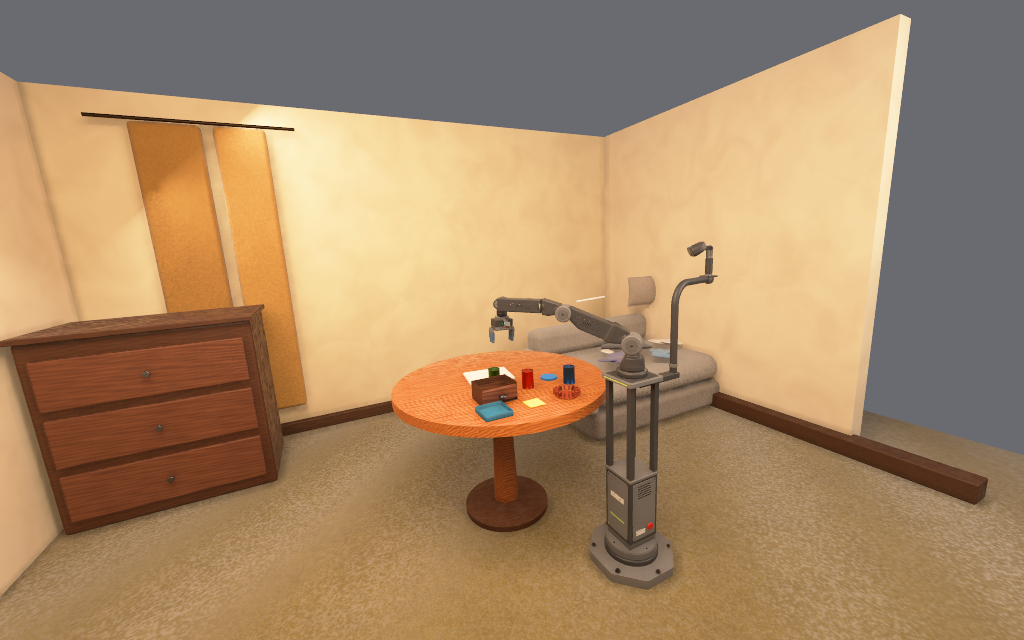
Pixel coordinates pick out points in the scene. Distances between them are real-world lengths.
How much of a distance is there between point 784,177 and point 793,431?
6.071 feet

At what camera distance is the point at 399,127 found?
3.435 m

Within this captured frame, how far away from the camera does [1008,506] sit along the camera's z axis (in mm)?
2073

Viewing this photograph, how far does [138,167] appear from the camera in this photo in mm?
2651

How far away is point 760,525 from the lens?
6.655ft

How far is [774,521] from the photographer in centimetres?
205.2

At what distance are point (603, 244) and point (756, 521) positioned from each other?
3.219m

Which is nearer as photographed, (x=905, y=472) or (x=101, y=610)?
(x=101, y=610)

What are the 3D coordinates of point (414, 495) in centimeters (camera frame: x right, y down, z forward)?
(-60.6, 109.1, 242.7)

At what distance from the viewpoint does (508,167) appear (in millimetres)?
3941

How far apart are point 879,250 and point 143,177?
486.0cm

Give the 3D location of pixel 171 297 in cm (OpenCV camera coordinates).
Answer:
(-246.6, -16.3, 282.6)

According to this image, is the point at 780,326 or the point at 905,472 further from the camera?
the point at 780,326

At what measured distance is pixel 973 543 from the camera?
184.5 cm

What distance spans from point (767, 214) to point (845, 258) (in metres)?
0.611

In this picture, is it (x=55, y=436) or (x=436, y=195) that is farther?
(x=436, y=195)

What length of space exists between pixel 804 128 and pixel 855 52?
1.442ft

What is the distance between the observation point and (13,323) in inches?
83.88

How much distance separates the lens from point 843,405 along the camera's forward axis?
104.37 inches

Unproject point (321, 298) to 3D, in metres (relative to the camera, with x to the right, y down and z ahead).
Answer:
(-1.637, -0.185, 3.353)

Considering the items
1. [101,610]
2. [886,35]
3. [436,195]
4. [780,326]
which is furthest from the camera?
[436,195]

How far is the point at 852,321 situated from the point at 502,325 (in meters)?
2.357

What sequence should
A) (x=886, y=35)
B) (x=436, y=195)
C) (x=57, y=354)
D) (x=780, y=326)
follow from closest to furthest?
(x=57, y=354) → (x=886, y=35) → (x=780, y=326) → (x=436, y=195)
